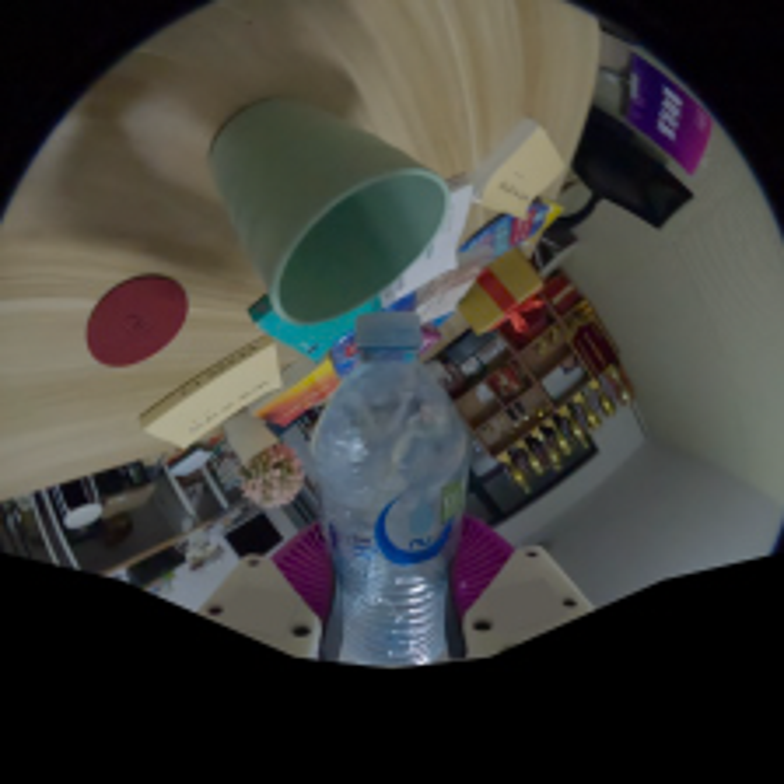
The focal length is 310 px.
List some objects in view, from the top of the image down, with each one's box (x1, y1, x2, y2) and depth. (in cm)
green cup: [210, 98, 448, 326], 7.8 cm
teal box: [248, 298, 382, 360], 38.5 cm
beige card: [140, 336, 284, 448], 34.9 cm
gold trophy: [606, 364, 630, 406], 276.6 cm
gold trophy: [588, 378, 616, 416], 283.5 cm
gold trophy: [570, 392, 602, 430], 288.8 cm
gold trophy: [556, 406, 588, 448], 294.4 cm
pink flower bouquet: [242, 444, 304, 508], 44.3 cm
gold trophy: [497, 452, 532, 494], 313.9 cm

